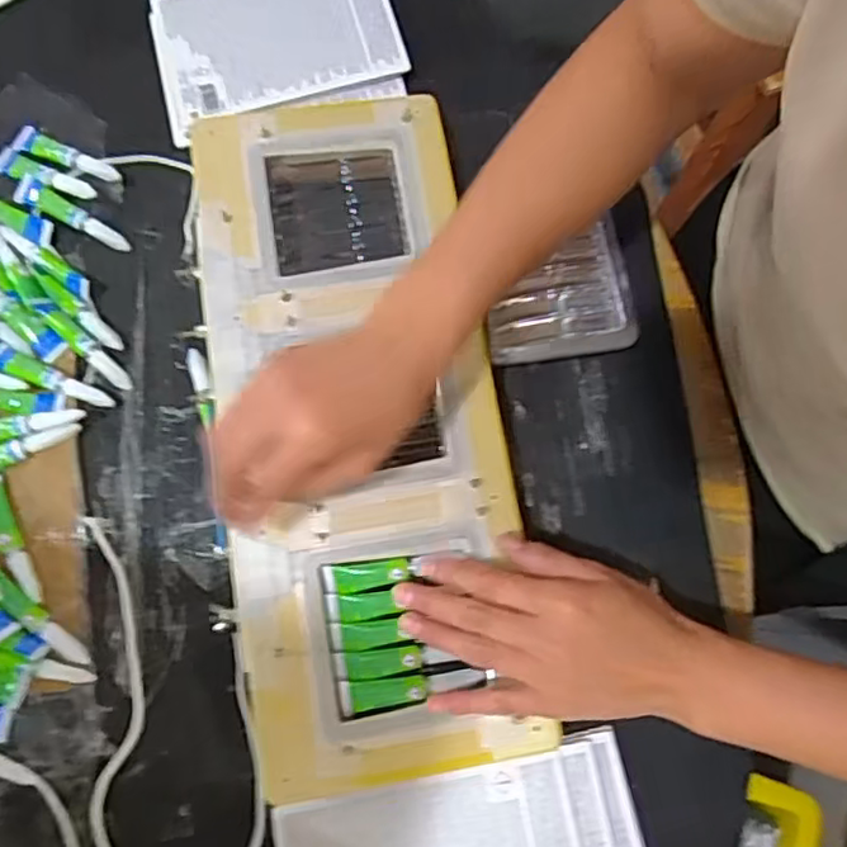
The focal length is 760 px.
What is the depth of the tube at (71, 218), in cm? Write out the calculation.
Edges: (17, 184), (131, 249)
Actual span ≈ 8.9 cm
Apparent span = √((131 - 17)² + (249 - 184)²) = 131 px
Distance from the camera = focal length × actual span / apparent span = 760 × 8.9 / 131 = 51.6 cm
